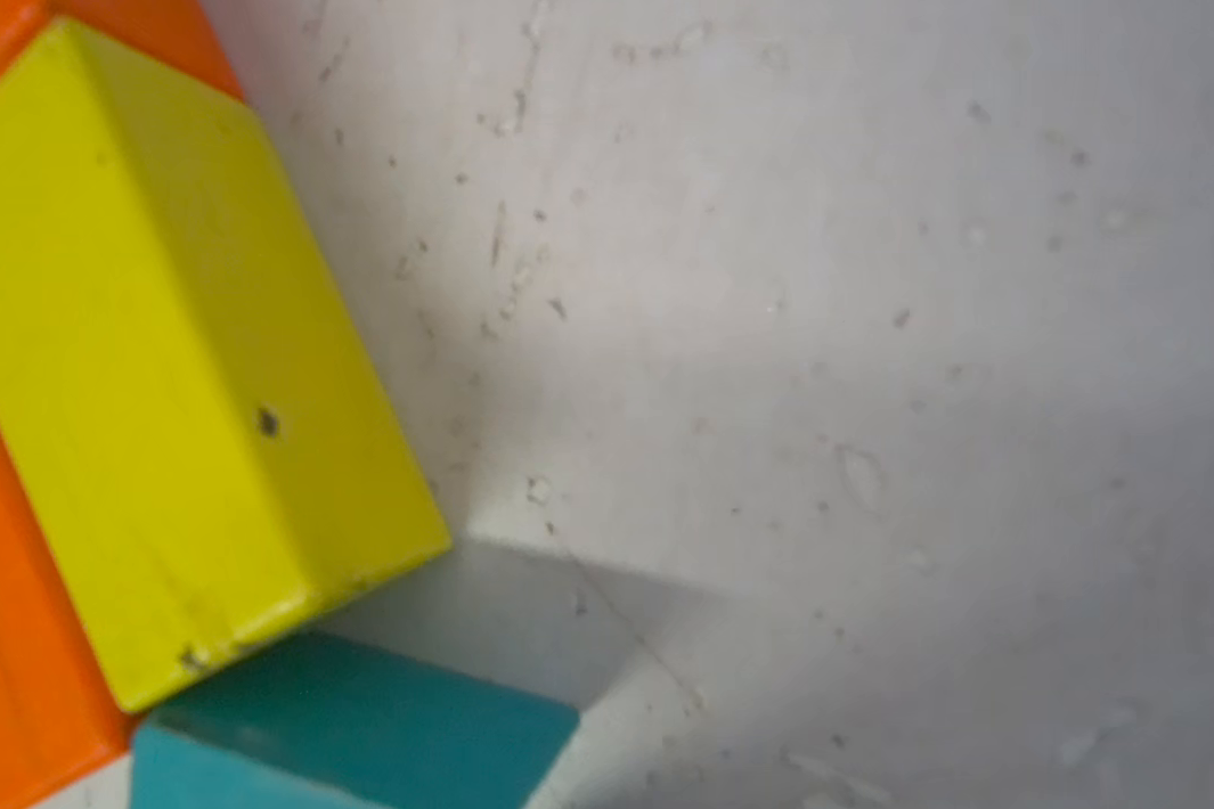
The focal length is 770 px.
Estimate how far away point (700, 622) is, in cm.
9.0
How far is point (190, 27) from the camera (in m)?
0.10
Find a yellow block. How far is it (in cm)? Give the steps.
Location: (229, 496)
Edges: (25, 52), (288, 631)
Span in pixels = sqrt((288 - 25)^2 + (631 - 52)^2) = 636 px
True span: about 6.0 cm
Distance from the camera = focal length * true span / span in pixels = 770 * 6.0 / 636 = 7.3 cm
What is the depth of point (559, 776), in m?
0.10
